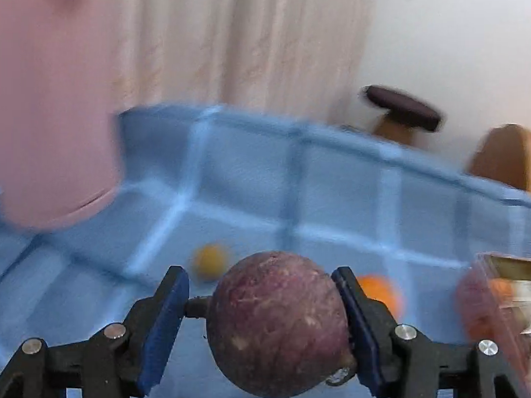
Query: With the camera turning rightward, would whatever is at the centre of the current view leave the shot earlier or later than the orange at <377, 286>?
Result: Earlier.
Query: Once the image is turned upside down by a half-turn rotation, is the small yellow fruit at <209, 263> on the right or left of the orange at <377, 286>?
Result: Right.
